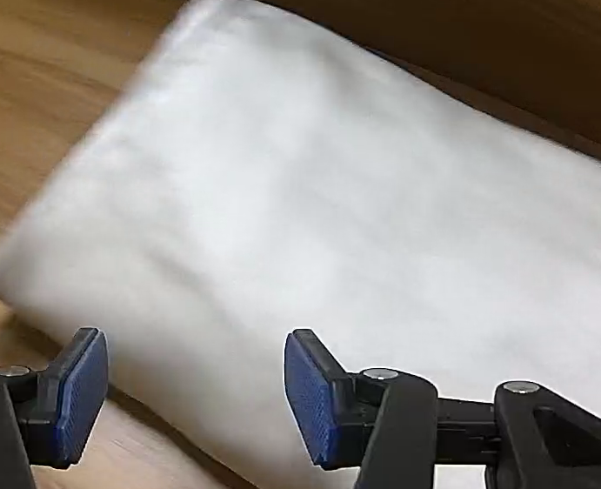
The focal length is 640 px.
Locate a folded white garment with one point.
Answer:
[350,215]

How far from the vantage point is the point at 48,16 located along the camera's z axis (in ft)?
1.15

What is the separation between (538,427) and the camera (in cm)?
8.9

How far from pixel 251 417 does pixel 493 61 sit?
8.05 inches

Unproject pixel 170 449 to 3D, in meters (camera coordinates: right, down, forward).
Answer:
(-0.045, 0.075, 0.226)

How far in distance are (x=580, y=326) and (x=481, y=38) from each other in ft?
0.47

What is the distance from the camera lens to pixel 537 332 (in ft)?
0.81

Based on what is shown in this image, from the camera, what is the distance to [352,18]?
32.7 centimetres

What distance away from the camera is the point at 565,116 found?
306 mm

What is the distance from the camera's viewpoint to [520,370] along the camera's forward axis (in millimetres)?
239

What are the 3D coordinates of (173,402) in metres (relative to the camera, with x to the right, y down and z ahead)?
(-0.044, 0.057, 0.224)

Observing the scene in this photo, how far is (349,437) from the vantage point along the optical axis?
0.329ft

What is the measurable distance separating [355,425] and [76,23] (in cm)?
32.3

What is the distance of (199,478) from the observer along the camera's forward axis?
0.22 metres

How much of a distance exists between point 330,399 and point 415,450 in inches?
1.02
